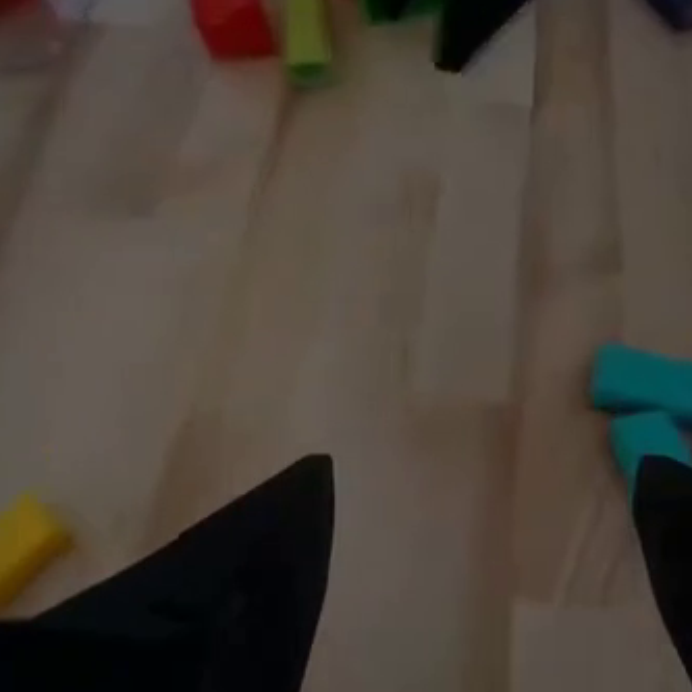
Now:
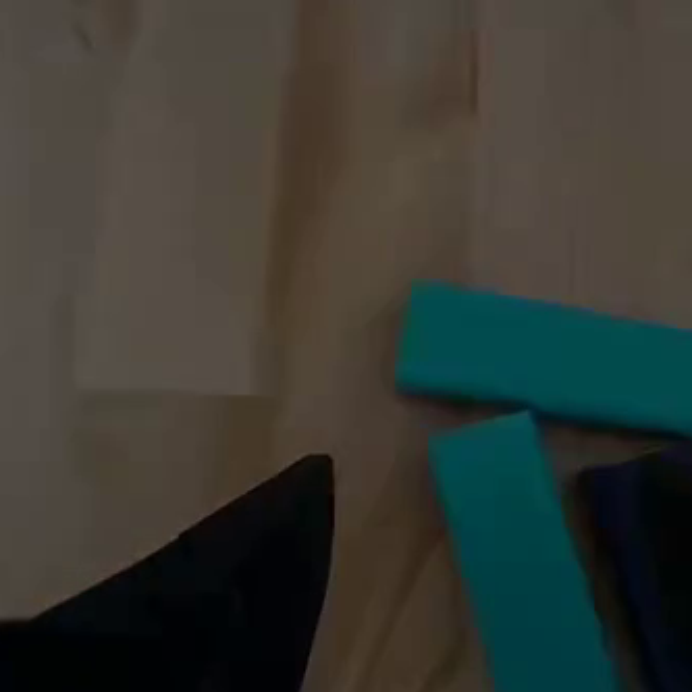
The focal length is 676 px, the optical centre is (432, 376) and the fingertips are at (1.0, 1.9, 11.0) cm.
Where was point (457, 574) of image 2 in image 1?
[628, 502]
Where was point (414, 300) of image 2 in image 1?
[602, 350]
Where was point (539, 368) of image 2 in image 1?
[671, 389]
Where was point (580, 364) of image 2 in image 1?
out of view
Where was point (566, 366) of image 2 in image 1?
[686, 389]
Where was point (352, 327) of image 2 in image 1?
[560, 370]
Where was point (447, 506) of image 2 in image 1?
[621, 461]
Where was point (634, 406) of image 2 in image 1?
out of view
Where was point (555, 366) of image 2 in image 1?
[681, 388]
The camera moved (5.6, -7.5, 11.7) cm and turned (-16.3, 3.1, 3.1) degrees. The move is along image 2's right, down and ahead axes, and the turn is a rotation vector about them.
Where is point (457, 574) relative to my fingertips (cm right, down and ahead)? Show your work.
Match in image 1: (628, 502)
Lens distortion: small
With the camera's turn undone = (628, 502) rotated by (16.3, -3.1, -3.1) degrees = (588, 298)
Disparity in y = 298 - 574 = -276 px
Pixels from centre = 298 - 376 = -78 px
Depth = (focal length * move down - pixels from centre * move ahead) / disparity = (676 * (-7.5) - (-78) * 11.7) / (-276) = (-5070 - (-912.6)) / (-276) = -4157.4 / (-276) = 15.1 cm
Right of the camera = (x - centre x) * depth / focal length = (457 - 432) * 15.1 / 676 = 0.6 cm
Down from the camera = (y - centre y) * depth / focal length = (574 - 376) * 15.1 / 676 = 4.4 cm
From the fingertips = (right, down, depth) - fingertips = (0.6, 4.4, 15.1) - (1.0, 1.9, 11.0) = (-0.4, 2.5, 4.1) cm
Would closing now pinch that exact spot? no
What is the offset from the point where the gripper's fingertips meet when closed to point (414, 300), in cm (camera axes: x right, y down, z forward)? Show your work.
Match in image 1: (602, 350)
Lens distortion: small
With the camera's turn undone = (602, 350) rotated by (16.3, -3.1, -3.1) degrees = (565, 143)
Disparity in y = 143 - 300 = -157 px
Pixels from centre = 143 - 376 = -233 px
Depth = (focal length * move down - pixels from centre * move ahead) / disparity = (676 * (-7.5) - (-233) * 11.7) / (-157) = (-5070 - (-2726.1)) / (-157) = -2343.9 / (-157) = 14.9 cm
Right of the camera = (x - centre x) * depth / focal length = (414 - 432) * 14.9 / 676 = -0.4 cm
Down from the camera = (y - centre y) * depth / focal length = (300 - 376) * 14.9 / 676 = -1.7 cm
From the fingertips = (right, down, depth) - fingertips = (-0.4, -1.7, 14.9) - (1.0, 1.9, 11.0) = (-1.4, -3.6, 3.9) cm
Would closing now pinch that exact spot? no
